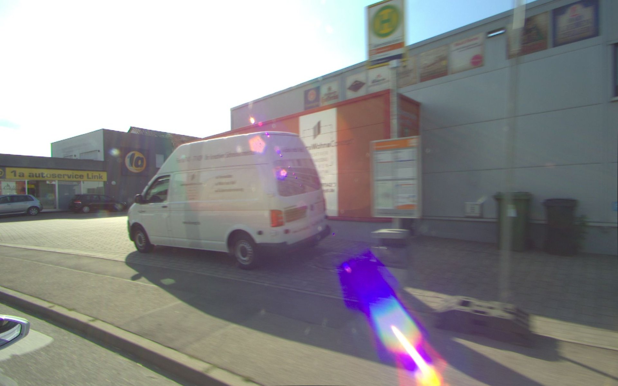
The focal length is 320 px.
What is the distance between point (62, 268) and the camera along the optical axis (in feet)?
20.0

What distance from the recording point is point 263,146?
5556mm

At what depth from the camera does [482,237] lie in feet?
22.2

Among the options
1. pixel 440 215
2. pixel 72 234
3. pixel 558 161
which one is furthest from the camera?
pixel 72 234

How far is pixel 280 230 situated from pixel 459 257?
3.16 metres

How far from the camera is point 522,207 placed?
5666 mm

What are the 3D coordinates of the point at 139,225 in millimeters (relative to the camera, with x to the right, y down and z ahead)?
(-4061, 605, 7539)

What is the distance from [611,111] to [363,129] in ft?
14.2

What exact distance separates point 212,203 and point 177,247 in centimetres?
254

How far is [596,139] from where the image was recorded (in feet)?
18.4

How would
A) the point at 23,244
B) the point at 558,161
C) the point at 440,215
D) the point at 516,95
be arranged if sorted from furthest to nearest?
the point at 23,244 > the point at 440,215 > the point at 558,161 > the point at 516,95

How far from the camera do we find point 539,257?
5.40m

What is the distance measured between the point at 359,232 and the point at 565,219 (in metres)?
3.71

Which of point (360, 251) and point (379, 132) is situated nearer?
point (360, 251)

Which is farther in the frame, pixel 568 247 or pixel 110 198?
pixel 110 198

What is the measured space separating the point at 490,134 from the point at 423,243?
263cm

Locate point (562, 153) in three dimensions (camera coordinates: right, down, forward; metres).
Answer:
(4.74, -0.82, 5.91)

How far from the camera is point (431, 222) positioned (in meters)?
7.51

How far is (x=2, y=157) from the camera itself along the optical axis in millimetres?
22590

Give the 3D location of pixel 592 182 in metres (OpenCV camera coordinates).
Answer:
(5.04, -0.27, 5.62)

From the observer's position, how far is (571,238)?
5.32 m

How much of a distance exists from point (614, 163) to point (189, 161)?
7.84m

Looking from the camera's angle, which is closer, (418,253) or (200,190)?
(418,253)
